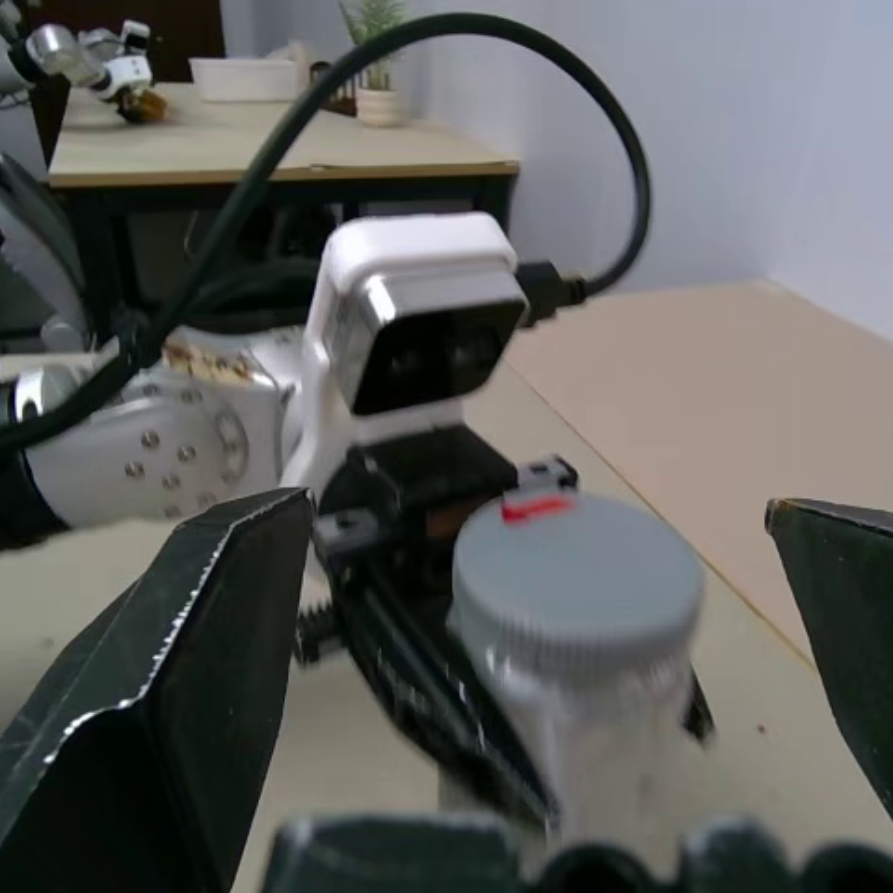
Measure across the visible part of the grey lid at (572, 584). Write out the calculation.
True span ≈ 4.6 cm
Opposite edges: (454, 584), (702, 584)
Apparent span = 702 - 454 = 248 px
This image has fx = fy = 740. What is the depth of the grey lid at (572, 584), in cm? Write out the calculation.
Distance = focal length × true span / apparent span = 740 × 4.6 / 248 = 13.7 cm
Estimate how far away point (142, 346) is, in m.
0.187
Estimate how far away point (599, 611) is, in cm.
12.7
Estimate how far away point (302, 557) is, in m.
0.096
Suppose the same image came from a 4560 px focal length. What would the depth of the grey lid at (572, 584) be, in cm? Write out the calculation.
Distance = focal length × true span / apparent span = 4560 × 4.6 / 248 = 84.6 cm
